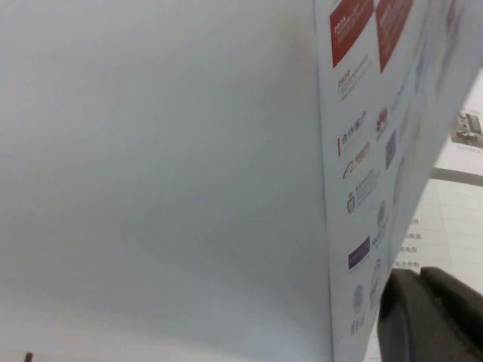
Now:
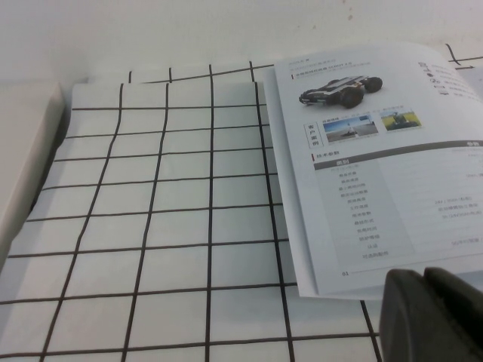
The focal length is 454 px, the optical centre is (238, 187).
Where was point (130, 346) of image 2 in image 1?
out of view
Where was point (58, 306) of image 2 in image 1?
out of view
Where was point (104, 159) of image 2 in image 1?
out of view
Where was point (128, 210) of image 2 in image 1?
out of view
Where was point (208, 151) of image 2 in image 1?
out of view
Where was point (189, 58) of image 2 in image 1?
out of view
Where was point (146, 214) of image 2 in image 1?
out of view
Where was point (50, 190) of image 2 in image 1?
out of view
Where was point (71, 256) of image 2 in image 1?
out of view
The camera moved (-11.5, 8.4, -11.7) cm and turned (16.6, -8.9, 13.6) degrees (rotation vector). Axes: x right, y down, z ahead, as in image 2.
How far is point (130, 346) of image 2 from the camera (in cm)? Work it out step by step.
In image 1: out of view, so can't triangulate
Depth by eye ≈ 28.1 cm
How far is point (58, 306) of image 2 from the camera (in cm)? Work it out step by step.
In image 1: out of view, so can't triangulate
Depth by eye ≈ 30.9 cm
